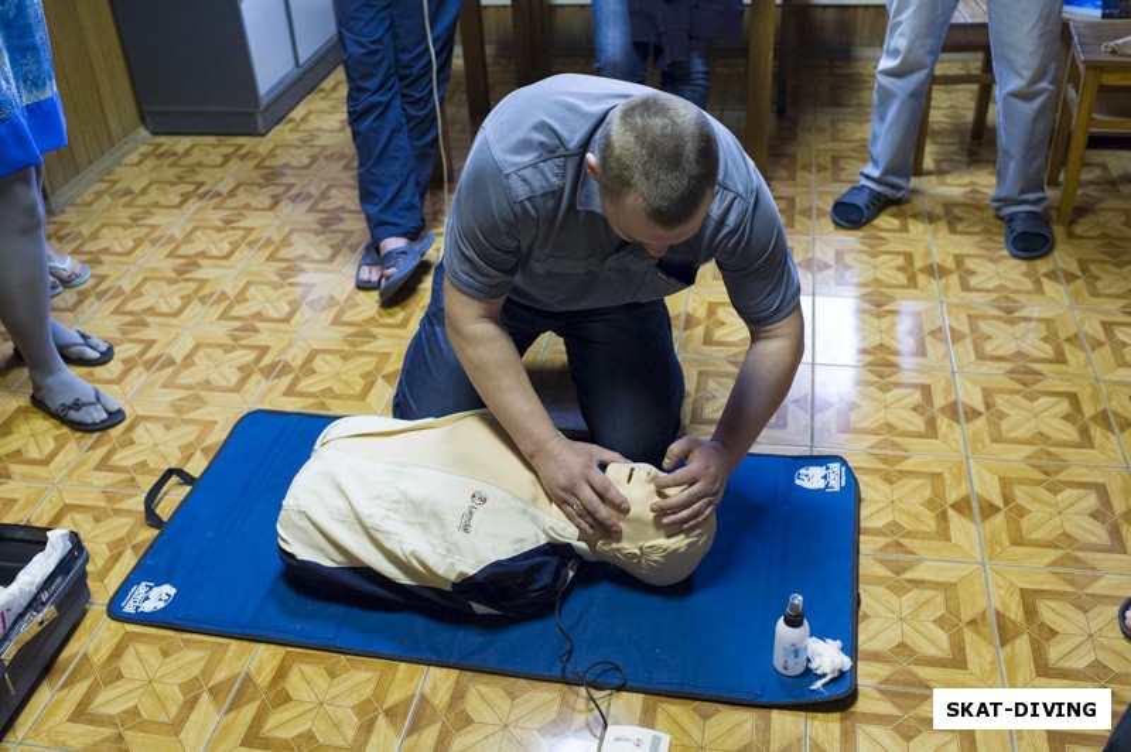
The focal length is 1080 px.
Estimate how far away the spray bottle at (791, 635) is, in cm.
141.7
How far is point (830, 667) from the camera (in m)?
1.453
